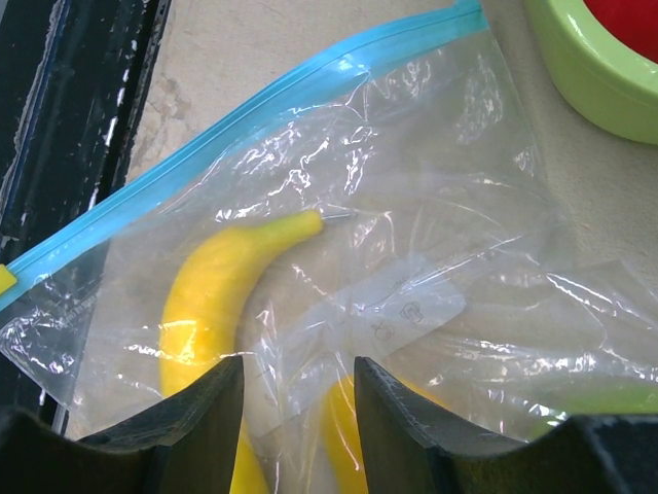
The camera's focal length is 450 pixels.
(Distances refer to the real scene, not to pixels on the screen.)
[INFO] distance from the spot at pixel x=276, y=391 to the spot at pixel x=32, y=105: 23.9 centimetres
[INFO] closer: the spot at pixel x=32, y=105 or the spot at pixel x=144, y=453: the spot at pixel x=144, y=453
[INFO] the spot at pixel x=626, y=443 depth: 3.3 centimetres
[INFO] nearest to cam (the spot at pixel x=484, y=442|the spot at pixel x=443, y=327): the spot at pixel x=484, y=442
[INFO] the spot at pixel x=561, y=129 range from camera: 21.3 centimetres
